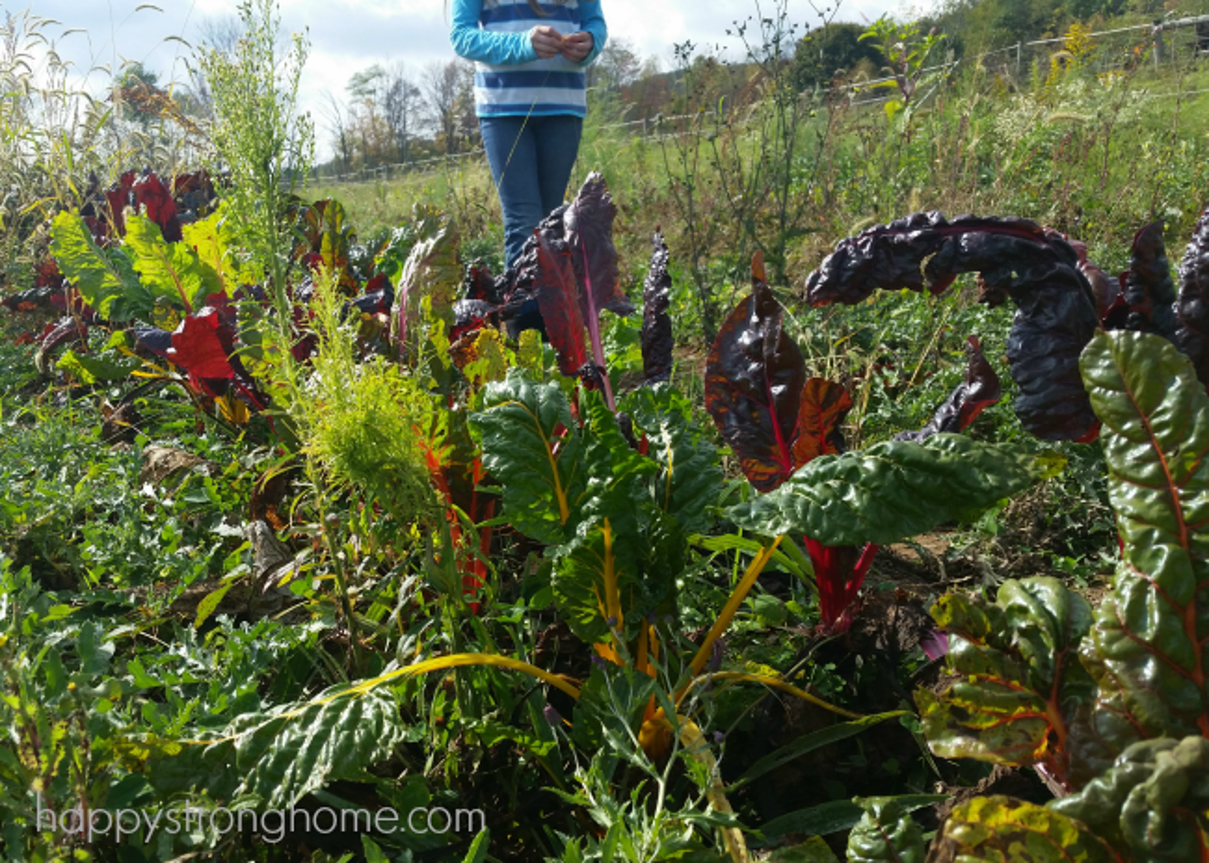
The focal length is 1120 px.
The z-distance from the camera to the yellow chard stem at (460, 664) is 849 mm.
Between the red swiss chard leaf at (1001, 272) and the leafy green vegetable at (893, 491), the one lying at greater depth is the red swiss chard leaf.
